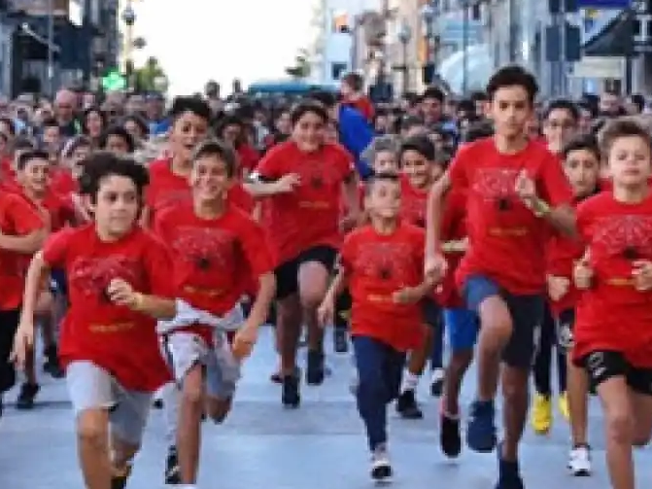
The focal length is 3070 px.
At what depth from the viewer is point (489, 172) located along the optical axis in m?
13.9

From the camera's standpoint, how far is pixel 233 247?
12.7 m

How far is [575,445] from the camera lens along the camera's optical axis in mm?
14543

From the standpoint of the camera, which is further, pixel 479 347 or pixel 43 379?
pixel 43 379

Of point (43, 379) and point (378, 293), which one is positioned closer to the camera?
point (378, 293)

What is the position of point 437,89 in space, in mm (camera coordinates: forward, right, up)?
(32321, 1177, 1628)

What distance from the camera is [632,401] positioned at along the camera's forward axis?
11.8 meters

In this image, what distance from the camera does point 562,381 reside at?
681 inches

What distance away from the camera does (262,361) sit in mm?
21500

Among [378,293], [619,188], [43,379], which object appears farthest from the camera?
[43,379]

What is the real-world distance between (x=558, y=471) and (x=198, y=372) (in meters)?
2.68

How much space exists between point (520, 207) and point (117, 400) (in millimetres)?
2812

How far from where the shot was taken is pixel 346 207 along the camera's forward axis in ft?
62.7

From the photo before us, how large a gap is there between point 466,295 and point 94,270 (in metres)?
2.90

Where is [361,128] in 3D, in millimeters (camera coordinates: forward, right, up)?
(28467, 334, 1074)

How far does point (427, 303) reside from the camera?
17.4m

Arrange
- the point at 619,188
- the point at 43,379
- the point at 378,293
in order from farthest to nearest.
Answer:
the point at 43,379
the point at 378,293
the point at 619,188

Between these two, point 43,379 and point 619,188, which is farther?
point 43,379

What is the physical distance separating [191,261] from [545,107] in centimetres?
753

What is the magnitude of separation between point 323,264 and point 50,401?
187cm

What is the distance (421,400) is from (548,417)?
2694mm

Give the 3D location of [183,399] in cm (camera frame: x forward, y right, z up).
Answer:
(1243, -58, -63)

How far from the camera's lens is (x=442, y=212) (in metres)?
14.0
